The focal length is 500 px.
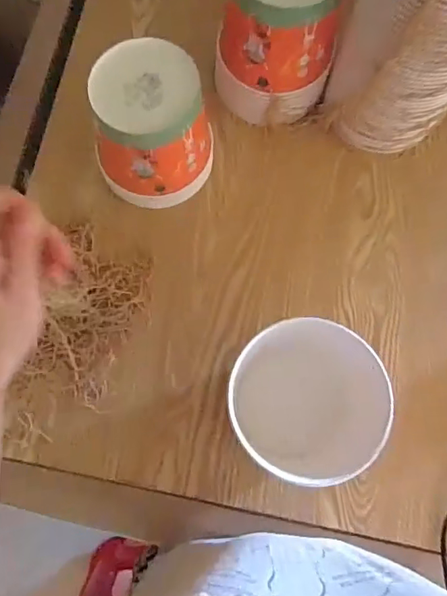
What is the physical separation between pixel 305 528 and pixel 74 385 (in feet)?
1.067

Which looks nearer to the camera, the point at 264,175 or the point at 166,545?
the point at 166,545

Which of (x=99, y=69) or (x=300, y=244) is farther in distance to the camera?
(x=300, y=244)

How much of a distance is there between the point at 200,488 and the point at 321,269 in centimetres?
31.9

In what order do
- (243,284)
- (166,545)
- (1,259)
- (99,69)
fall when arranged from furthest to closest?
(243,284) → (166,545) → (99,69) → (1,259)

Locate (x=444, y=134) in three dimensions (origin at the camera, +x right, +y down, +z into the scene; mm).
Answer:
(319, -241, 747)

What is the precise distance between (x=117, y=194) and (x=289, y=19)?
1.008 ft

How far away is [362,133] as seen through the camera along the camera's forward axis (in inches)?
26.96

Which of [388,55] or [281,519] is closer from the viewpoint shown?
[388,55]

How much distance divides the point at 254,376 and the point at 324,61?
417 mm

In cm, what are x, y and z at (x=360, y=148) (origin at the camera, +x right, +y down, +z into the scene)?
(18.8, -21.0, 70.4)

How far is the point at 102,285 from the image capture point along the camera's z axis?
0.655 meters

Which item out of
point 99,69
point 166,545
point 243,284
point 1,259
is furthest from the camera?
point 243,284

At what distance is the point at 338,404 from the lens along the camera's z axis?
2.051 feet

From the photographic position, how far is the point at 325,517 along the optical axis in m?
0.615

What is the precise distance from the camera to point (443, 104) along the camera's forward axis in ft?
2.132

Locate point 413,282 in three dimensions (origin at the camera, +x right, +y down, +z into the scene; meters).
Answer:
(0.247, -0.023, 0.682)

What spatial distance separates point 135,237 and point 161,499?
336mm

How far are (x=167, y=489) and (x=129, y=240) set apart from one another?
0.321m

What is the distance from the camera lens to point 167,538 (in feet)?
1.987

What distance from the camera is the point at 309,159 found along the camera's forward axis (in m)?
0.713

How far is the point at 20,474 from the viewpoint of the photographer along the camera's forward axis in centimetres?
61.1

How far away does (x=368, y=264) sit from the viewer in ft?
2.251
